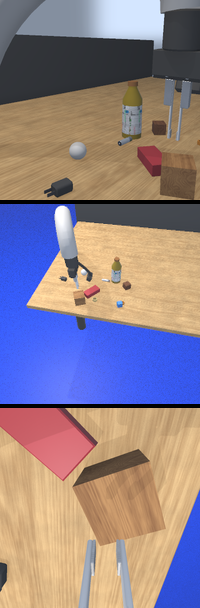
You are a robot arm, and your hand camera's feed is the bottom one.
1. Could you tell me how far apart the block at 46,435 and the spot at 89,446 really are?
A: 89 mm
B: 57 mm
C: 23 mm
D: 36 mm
D
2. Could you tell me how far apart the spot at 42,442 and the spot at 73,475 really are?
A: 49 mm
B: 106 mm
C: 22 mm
A
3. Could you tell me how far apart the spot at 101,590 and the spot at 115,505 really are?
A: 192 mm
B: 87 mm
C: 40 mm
A
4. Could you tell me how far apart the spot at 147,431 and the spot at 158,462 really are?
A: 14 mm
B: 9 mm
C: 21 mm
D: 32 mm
D
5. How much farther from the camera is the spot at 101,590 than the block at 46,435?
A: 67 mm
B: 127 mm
B
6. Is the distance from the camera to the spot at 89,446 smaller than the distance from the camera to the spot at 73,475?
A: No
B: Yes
B
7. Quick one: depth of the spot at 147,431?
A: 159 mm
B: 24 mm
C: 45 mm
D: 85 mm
A
